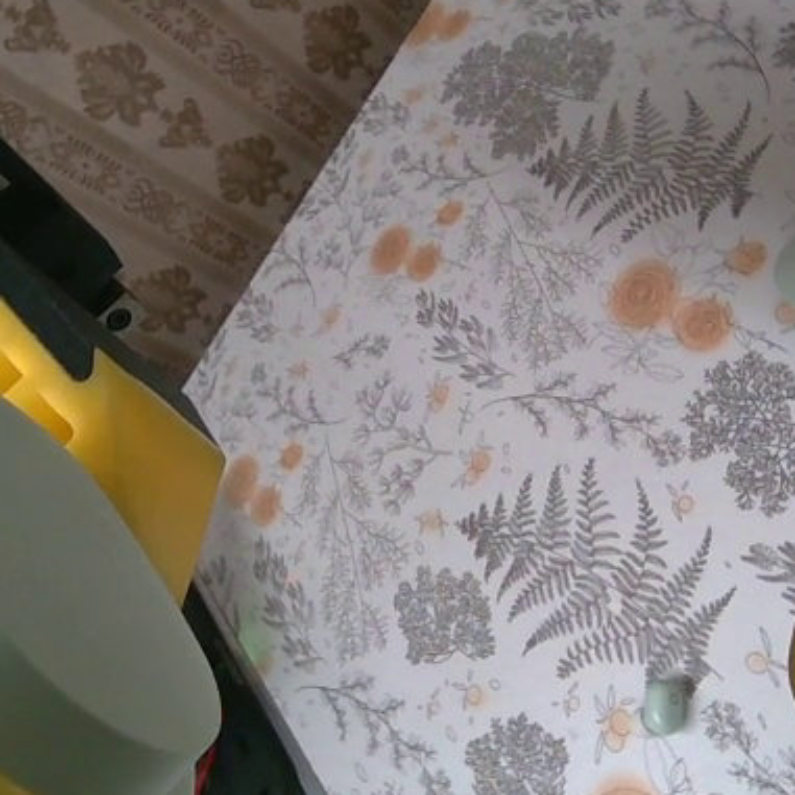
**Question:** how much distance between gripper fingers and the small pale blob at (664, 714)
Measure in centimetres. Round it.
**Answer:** 29 centimetres

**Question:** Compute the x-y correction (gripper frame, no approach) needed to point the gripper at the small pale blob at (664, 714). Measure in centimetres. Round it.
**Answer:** right 9 centimetres, then down 22 centimetres

